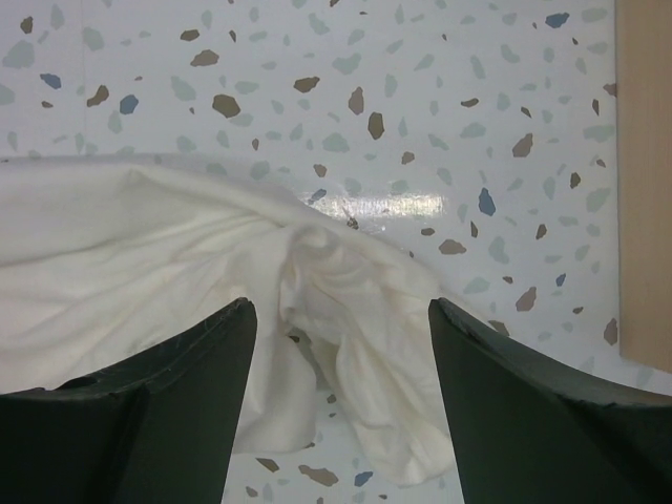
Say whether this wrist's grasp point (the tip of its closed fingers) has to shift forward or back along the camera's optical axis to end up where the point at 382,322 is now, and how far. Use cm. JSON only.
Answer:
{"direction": "forward", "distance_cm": 10.6}

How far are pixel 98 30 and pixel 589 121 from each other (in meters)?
0.378

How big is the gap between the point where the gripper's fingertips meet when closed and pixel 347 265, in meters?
0.093

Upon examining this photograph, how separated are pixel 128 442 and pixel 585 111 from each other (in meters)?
0.369

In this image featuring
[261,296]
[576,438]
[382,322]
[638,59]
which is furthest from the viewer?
[638,59]

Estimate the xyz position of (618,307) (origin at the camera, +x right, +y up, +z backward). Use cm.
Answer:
(21.8, -3.9, -32.4)

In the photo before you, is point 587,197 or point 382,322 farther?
point 587,197

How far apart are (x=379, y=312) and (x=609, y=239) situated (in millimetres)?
205

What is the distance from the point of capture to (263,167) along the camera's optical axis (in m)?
0.306

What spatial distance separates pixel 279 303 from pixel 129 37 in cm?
24.3

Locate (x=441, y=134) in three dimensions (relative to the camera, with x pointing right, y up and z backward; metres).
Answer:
(0.074, 0.094, -0.314)

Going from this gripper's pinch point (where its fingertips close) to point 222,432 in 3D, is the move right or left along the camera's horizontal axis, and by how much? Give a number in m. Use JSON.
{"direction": "left", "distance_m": 0.031}

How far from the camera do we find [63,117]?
0.297 metres

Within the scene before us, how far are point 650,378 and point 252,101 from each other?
1.243ft

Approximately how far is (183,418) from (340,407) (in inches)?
9.58

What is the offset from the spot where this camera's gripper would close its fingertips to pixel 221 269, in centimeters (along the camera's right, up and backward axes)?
(-6.7, 1.2, -7.9)

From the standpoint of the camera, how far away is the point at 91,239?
0.936 feet

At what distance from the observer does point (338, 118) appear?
0.309m

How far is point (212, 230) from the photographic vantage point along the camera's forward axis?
0.983 ft

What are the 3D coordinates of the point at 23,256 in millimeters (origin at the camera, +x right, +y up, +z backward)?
(-232, 1, -294)

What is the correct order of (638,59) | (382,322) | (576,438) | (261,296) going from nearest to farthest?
1. (576,438)
2. (261,296)
3. (382,322)
4. (638,59)

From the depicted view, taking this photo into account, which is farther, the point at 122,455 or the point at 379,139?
the point at 379,139

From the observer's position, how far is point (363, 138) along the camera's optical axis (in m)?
0.311

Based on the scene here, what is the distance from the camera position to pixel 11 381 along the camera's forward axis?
29.2 cm

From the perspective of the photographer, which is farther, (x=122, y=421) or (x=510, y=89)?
(x=510, y=89)

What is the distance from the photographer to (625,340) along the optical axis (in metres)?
0.319

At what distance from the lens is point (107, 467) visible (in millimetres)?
61
